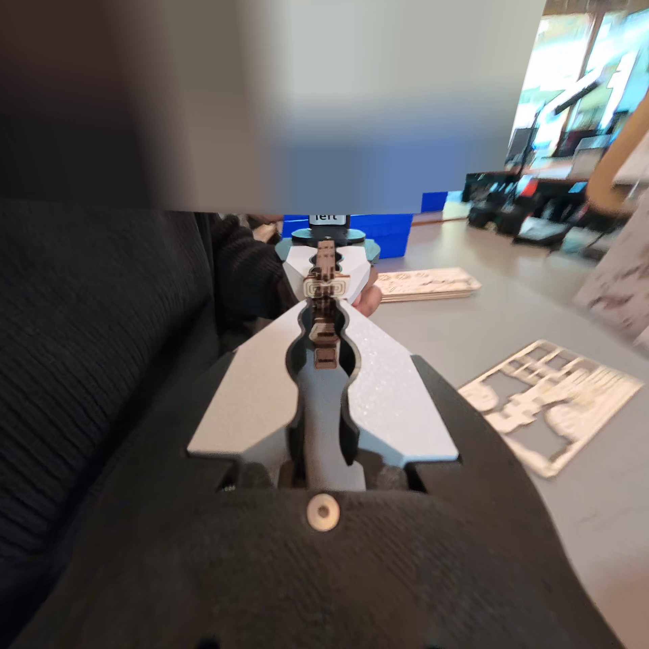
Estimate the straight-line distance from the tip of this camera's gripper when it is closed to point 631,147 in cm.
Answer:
50.0

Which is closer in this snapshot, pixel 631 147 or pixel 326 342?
pixel 326 342

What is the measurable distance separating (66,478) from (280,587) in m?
0.17

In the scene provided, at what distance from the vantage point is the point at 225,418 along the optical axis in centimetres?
7.1

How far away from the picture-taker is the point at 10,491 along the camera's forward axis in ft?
0.39

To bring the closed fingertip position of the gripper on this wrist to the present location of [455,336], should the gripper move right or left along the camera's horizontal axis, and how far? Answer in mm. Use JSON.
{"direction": "right", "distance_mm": 171}

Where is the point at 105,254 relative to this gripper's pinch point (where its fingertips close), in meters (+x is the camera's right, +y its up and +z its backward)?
(-0.125, 0.026, -0.003)

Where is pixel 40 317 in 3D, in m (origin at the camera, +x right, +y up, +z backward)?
(-0.126, 0.003, -0.121)

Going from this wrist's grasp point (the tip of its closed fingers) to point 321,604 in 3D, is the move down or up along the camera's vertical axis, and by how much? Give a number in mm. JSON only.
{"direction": "down", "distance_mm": 56}

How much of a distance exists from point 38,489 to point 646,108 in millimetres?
696

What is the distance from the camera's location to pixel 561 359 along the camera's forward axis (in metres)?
0.31

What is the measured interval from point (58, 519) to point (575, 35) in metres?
7.71

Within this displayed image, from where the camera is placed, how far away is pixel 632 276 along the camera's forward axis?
1.071 ft

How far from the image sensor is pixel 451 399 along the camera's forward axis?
0.08 meters

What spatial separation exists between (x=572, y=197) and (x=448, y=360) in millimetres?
2282

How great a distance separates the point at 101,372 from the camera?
14.5 centimetres

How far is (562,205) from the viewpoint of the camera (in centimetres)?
208.9

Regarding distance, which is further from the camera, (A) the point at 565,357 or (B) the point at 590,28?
(B) the point at 590,28

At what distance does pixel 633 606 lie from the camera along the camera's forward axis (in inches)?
5.61

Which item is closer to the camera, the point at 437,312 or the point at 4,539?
the point at 4,539

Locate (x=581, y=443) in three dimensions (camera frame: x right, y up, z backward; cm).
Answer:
(20.6, -9.5, -21.8)

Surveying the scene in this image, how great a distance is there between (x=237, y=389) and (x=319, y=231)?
0.734 ft

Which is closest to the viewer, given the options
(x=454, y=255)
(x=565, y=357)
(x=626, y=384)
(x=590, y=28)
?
(x=626, y=384)

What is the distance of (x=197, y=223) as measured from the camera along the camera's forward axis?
28.3 cm

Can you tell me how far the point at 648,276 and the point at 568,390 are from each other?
0.18m

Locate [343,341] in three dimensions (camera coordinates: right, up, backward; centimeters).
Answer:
(0.7, -0.7, -10.5)

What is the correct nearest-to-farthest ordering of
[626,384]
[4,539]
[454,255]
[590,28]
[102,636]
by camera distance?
[102,636] < [4,539] < [626,384] < [454,255] < [590,28]
